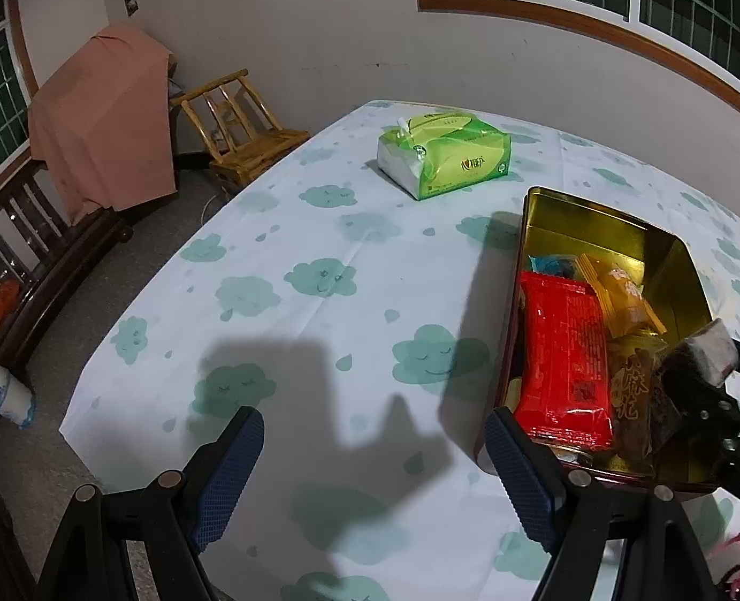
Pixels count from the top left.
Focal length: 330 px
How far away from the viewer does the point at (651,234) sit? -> 8.8 in.
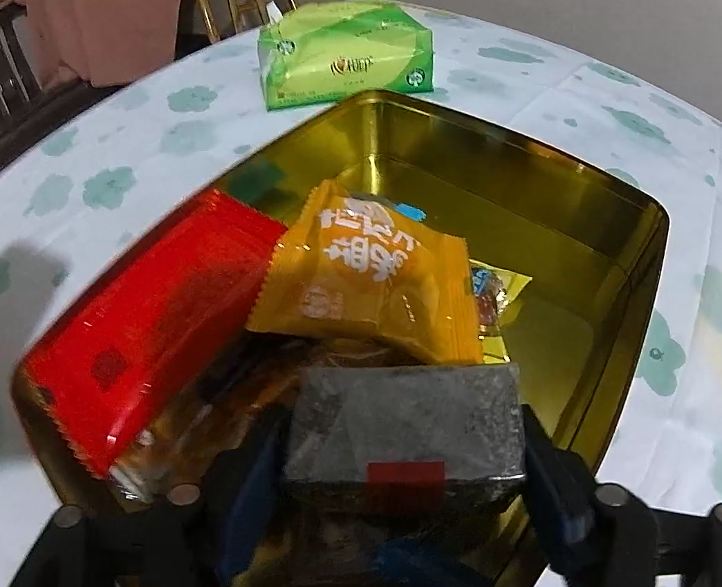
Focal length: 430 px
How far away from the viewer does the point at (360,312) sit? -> 5.0 in.
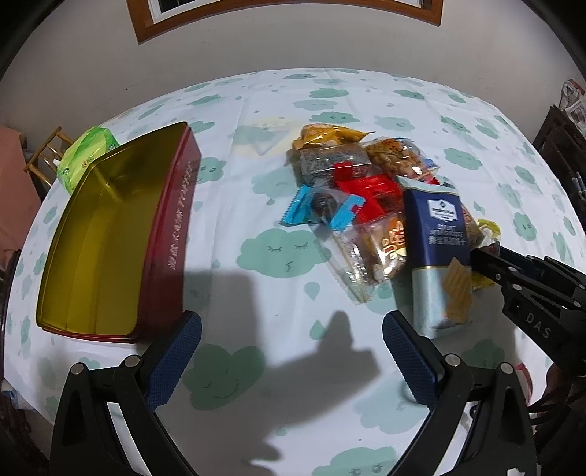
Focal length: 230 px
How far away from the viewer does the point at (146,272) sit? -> 4.7 in.
